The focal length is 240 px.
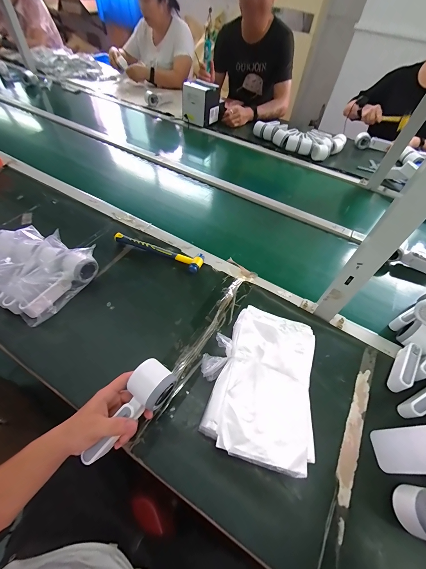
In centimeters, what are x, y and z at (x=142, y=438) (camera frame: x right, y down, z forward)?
(-11.5, 25.1, 39.3)

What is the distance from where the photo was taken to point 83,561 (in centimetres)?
38.9

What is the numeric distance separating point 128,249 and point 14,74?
173.2 centimetres

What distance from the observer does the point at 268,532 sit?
339mm

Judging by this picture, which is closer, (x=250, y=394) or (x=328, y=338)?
(x=250, y=394)

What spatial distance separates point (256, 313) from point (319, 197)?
1.669 m

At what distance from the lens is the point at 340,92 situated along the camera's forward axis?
1.740 m

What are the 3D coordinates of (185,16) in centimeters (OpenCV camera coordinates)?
(-22.7, -220.6, 199.0)

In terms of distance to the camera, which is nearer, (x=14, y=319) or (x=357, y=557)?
(x=357, y=557)

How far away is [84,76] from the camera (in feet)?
4.630

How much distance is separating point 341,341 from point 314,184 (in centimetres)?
158.7

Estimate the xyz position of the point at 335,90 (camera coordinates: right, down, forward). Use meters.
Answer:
(0.916, -1.452, 1.808)

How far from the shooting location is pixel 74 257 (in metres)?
0.525

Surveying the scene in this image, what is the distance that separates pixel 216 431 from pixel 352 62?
2285mm

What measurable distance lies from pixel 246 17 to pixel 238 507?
1711 mm

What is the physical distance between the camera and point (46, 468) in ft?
1.090

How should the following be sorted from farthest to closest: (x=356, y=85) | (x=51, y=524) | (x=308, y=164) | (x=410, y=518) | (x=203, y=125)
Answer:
1. (x=356, y=85)
2. (x=203, y=125)
3. (x=308, y=164)
4. (x=51, y=524)
5. (x=410, y=518)

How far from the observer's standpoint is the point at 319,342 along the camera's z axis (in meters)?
0.515

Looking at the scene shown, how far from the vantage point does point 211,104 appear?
1.094 meters

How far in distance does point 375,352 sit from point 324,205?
1.594m

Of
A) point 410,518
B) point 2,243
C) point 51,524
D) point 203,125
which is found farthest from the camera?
point 203,125

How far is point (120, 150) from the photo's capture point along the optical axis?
3.263ft
